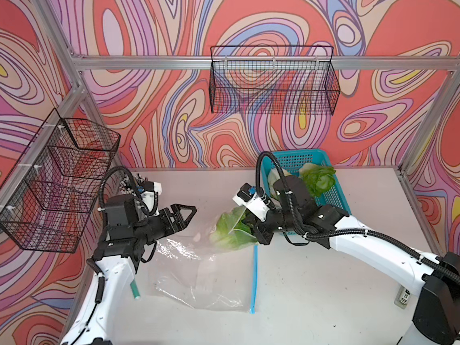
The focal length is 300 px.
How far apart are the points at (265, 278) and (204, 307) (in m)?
0.205
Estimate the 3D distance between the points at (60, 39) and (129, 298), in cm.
77.6
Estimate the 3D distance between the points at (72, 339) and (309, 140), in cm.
98.8
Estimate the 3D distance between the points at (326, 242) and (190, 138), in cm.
75.5
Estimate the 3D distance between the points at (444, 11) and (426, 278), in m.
0.789
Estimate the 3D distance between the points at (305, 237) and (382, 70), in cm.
68.9
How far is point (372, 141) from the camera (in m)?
1.171
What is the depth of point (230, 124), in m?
1.109
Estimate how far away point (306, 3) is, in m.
0.817
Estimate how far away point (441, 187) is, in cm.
103.4
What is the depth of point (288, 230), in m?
0.678
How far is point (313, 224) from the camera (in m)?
0.588
